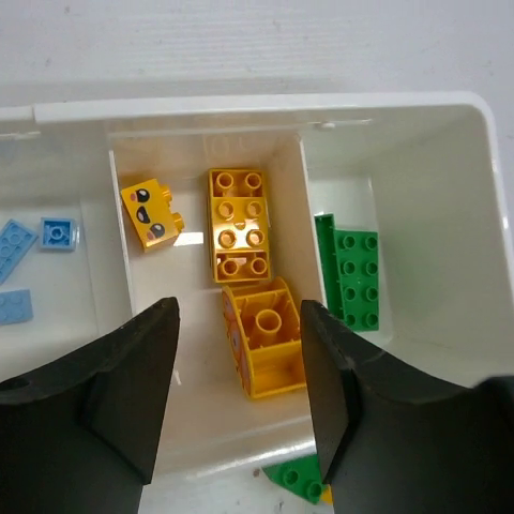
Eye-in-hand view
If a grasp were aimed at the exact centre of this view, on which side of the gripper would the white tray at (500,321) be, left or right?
right

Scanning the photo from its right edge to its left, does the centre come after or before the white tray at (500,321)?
after

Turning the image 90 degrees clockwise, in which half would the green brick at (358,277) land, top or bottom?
bottom

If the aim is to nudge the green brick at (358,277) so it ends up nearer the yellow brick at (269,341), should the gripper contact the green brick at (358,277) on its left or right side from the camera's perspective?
right

